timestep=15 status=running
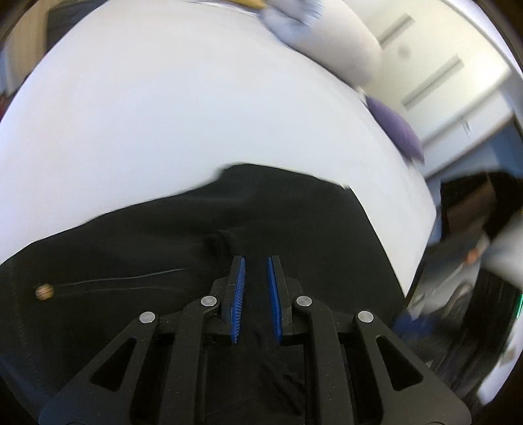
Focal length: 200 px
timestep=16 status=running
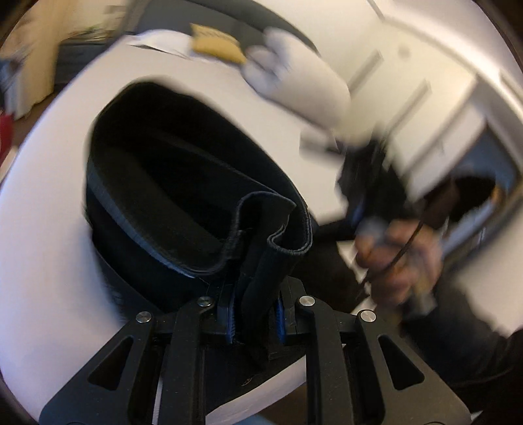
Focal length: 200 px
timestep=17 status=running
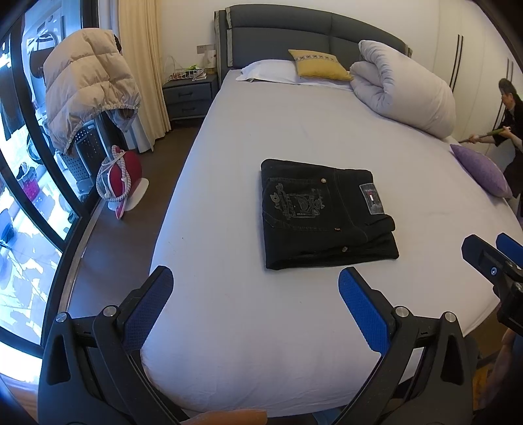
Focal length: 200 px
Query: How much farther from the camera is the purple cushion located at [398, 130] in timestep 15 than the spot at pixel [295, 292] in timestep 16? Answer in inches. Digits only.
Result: 21.2
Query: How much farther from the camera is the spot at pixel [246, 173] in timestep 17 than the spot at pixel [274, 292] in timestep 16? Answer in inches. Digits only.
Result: 15.4
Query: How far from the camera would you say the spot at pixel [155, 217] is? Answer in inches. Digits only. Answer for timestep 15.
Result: 6.4
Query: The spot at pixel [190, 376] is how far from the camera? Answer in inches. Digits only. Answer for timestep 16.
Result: 1.5
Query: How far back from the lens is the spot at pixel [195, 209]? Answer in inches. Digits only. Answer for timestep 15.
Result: 7.0
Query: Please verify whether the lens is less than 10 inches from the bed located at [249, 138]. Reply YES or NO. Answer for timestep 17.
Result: NO
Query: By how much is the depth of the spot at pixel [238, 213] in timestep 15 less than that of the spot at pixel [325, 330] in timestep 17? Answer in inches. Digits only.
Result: 1.7
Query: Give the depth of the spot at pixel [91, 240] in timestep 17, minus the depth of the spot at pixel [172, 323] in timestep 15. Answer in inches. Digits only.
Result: 37.3
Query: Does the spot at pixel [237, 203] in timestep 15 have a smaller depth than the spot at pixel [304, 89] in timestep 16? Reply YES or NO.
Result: YES
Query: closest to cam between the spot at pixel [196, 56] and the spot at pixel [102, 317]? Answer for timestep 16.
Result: spot at pixel [102, 317]
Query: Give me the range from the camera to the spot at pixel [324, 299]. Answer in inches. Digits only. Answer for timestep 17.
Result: 10.7
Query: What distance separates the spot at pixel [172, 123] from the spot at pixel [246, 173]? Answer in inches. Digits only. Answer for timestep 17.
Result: 67.4
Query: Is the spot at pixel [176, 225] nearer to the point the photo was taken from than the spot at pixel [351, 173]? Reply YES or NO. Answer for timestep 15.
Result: YES
